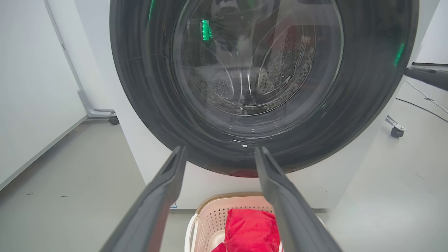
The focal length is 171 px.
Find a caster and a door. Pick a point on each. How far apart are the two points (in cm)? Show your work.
Caster: at (395, 131), depth: about 95.6 cm
Door: at (146, 105), depth: about 32.8 cm
Difference across the image: about 115.0 cm
Depth difference = 95.6 - 32.8 = 62.8 cm
Distance = sqrt(difference across the image^2 + depth difference^2) = sqrt(115.0^2 + 62.8^2) = 131.0 cm
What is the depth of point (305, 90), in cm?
33.9
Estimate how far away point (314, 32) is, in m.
0.279
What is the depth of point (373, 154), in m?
0.923
